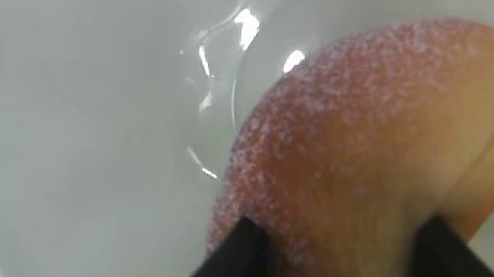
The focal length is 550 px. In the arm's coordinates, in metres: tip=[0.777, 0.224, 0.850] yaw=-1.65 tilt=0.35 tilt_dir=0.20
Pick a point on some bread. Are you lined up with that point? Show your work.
Bread: at (408, 124)
Where the gripper would land: (340, 256)
Offset right in the picture ≈ 0.014 m
Offset up in the picture ≈ 0.030 m
Picture right, in the arm's axes = (cos(yaw), sin(yaw)) = (cos(-1.65), sin(-1.65)) = (-0.079, -0.997)
Picture up, in the arm's axes = (-sin(yaw), cos(yaw)) = (0.997, -0.079)
Move = offset right × picture right + offset up × picture up = 0.014 × (-0.079, -0.997) + 0.030 × (0.997, -0.079) = (0.029, -0.016) m
Goal = tip + move = (0.777, 0.224) + (0.029, -0.016) = (0.806, 0.208) m
Length of the move = √(0.029² + (-0.016)²) = 0.033 m
Lined up (within 0.02 m)? 0.033 ≥ 0.02, so no
